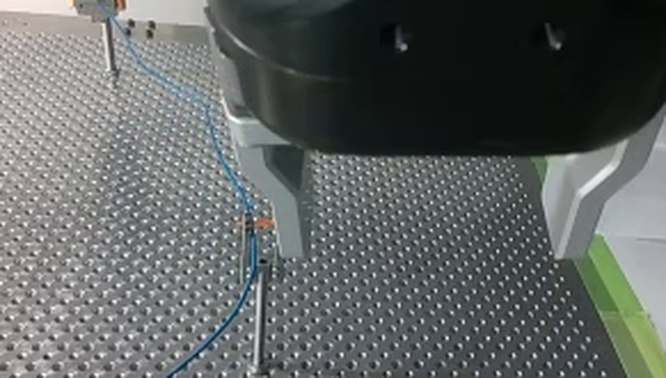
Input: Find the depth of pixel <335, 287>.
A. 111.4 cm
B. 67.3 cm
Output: B
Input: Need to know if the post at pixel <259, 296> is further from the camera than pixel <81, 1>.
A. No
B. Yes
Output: A
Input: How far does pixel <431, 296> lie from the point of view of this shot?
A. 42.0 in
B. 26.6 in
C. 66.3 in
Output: B
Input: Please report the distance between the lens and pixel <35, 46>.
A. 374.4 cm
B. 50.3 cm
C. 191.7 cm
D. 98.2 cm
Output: D
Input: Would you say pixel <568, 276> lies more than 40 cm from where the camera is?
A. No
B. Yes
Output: B
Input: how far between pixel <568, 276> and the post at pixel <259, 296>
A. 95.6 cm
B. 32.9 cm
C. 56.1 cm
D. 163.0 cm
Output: B
